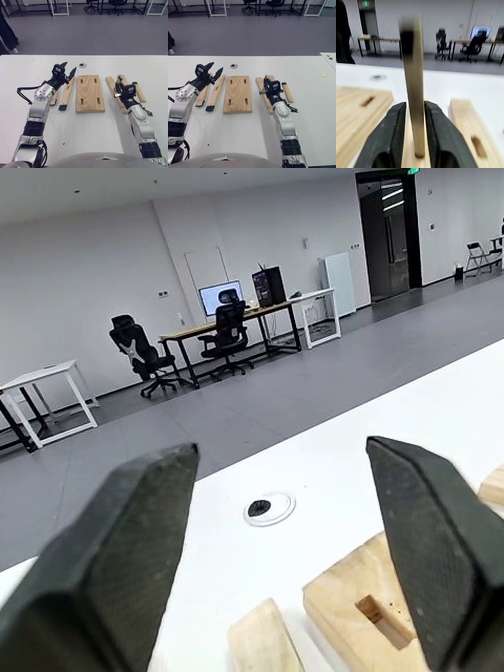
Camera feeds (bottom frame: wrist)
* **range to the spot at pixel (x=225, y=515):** 36cm
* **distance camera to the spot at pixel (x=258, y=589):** 25cm
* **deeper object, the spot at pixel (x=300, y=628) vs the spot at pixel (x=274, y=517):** the spot at pixel (x=274, y=517)
